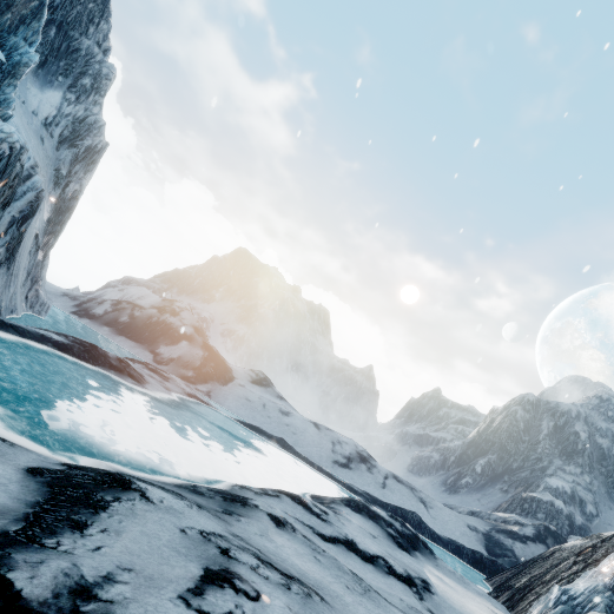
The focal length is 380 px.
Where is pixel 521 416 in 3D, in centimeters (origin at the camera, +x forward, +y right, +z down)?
(5528, 3201, 1620)

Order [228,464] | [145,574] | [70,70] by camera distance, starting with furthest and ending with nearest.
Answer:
[70,70] > [228,464] > [145,574]

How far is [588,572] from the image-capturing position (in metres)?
13.1

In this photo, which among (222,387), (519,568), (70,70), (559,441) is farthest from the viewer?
(559,441)

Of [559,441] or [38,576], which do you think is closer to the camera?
[38,576]

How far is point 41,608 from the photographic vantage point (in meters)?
3.12

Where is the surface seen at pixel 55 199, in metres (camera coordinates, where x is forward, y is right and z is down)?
(22.98, -14.91, -6.45)

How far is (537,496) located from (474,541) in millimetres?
14644

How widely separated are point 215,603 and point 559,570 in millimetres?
16848

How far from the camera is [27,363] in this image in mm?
13443

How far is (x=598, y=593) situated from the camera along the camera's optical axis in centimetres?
1166

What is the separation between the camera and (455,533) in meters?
29.8

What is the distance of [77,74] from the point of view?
79.9 feet

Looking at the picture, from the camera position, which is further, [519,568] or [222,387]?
[222,387]

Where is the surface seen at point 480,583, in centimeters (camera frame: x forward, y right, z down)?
(2024, 929, 1473)

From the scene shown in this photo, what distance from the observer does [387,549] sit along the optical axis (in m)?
13.3

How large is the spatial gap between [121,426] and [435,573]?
12477mm

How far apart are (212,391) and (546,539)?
30.4m

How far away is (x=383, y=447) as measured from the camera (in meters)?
62.4

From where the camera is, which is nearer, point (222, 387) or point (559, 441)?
point (222, 387)

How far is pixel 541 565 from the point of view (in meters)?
17.5

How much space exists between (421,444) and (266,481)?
189 feet

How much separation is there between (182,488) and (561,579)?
48.9 feet
